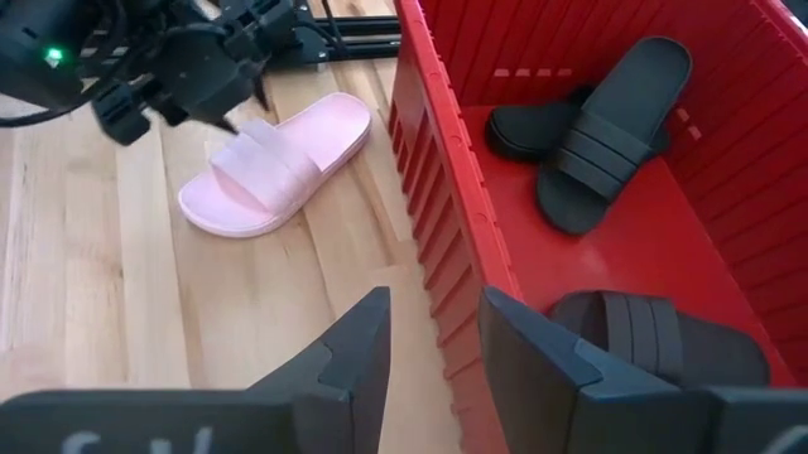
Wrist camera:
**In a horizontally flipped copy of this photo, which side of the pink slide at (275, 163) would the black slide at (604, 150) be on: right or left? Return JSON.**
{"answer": "left"}

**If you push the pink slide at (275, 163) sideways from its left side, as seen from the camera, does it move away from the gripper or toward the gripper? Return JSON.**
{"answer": "toward the gripper"}

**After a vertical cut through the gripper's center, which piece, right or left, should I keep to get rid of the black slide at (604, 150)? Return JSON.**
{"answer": "left"}

